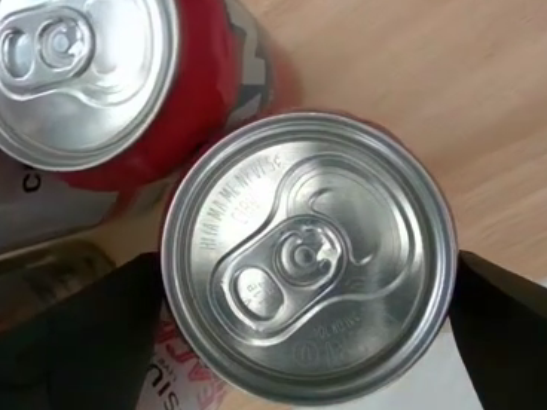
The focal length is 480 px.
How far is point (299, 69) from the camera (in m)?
0.204
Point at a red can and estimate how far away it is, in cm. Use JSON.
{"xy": [119, 60], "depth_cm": 9.7}
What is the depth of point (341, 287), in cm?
9.0
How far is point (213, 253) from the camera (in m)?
0.092
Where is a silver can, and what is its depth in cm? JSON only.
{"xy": [311, 245], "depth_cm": 9.0}
